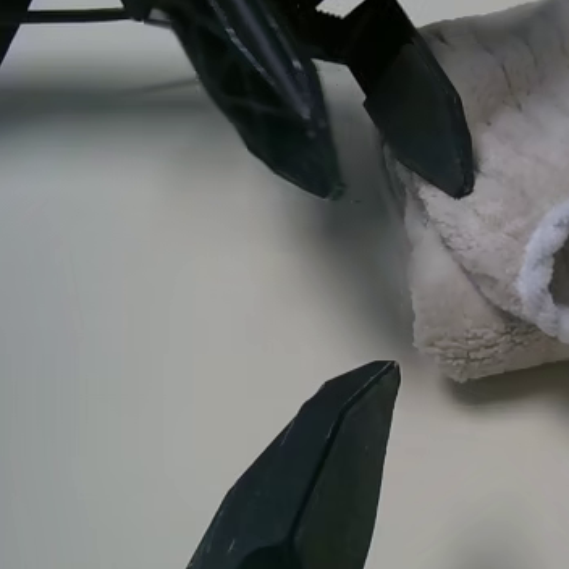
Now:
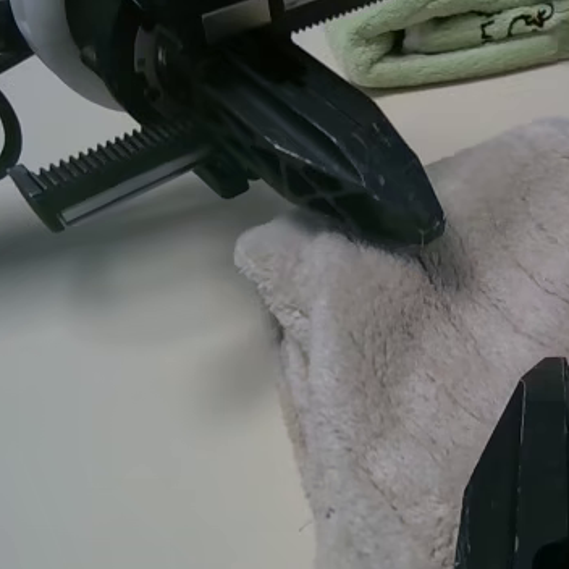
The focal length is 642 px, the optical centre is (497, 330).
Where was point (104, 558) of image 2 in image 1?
[252, 256]
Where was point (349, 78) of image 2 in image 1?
out of view
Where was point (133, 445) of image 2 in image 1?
[271, 195]
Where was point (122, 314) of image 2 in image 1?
hidden
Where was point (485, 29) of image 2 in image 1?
out of view
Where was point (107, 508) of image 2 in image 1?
[253, 229]
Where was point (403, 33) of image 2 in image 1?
out of view
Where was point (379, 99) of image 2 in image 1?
out of view
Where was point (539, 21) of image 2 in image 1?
out of view
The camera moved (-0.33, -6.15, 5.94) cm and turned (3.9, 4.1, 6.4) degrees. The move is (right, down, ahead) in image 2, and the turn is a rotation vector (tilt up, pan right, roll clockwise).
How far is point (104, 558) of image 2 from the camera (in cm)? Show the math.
In image 1: (252, 256)
Lens distortion: small
Without the rotation = (252, 256) rotated by (-3.9, -4.1, -6.4) degrees = (194, 329)
Disparity in y = 329 − 558 = -229 px
Pixels from centre = 329 − 330 = -1 px
Depth = (focal length × move down − pixels from centre × move ahead) / disparity = (642 × (-6.15) − (-1) × 5.94) / (-229) = (-3948.3 − (-5.94)) / (-229) = -3942.36 / (-229) = 17.2 cm
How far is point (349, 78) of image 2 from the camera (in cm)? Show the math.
In image 1: out of view, so can't triangulate
Depth by eye ≈ 38.2 cm
